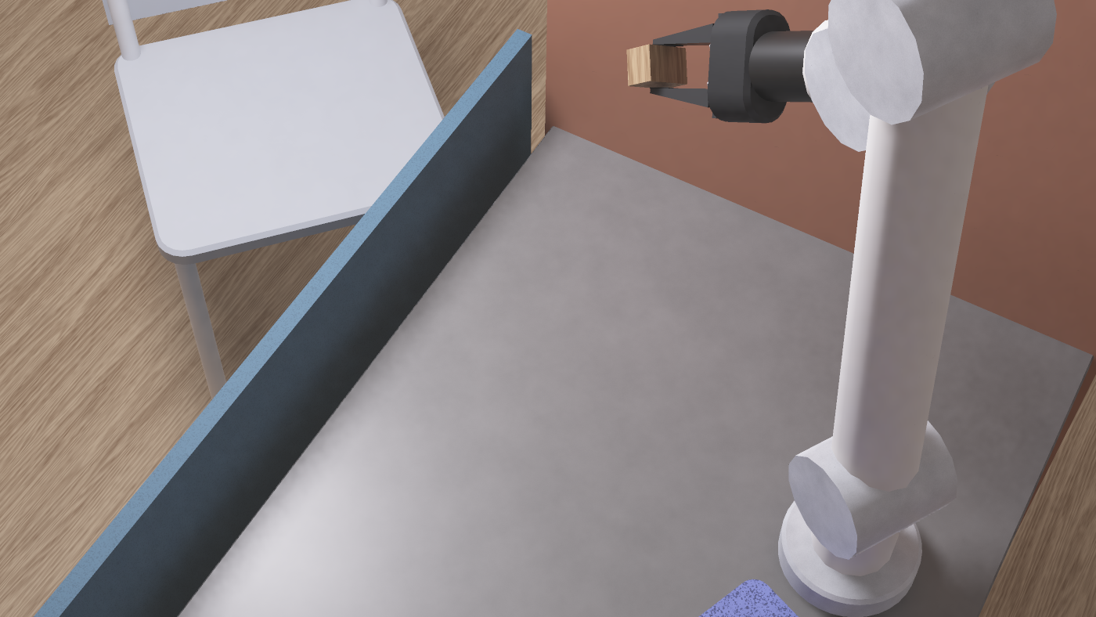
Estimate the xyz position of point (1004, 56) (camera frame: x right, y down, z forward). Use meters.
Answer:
(0.313, -0.173, 1.125)

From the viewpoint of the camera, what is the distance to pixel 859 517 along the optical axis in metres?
1.48

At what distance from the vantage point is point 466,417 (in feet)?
5.74

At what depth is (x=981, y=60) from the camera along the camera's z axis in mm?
1114

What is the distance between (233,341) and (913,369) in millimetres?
1566

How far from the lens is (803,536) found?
1.63 meters

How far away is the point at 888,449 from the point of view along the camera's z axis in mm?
1439

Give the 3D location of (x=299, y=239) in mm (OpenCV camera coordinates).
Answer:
(-428, -118, 2826)

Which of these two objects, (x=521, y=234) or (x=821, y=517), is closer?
(x=821, y=517)

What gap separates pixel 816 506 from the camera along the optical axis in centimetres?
153.2

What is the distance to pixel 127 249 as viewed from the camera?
9.216ft

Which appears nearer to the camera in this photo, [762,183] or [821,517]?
[821,517]

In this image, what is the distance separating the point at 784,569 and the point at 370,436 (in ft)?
1.49

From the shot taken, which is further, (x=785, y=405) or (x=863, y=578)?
(x=785, y=405)

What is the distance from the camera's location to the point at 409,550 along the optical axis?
1.66m

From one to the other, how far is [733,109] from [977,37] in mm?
390

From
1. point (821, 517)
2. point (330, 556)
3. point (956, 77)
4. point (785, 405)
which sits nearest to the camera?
point (956, 77)

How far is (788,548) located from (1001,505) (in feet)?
0.80

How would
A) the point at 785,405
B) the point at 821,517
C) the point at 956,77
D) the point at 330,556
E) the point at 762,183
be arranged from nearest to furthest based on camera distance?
the point at 956,77
the point at 821,517
the point at 330,556
the point at 785,405
the point at 762,183

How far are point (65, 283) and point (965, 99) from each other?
6.416ft

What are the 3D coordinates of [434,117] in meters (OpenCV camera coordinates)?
(-0.165, -0.276, 2.376)

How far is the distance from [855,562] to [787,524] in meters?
0.08

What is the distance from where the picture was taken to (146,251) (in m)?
2.81
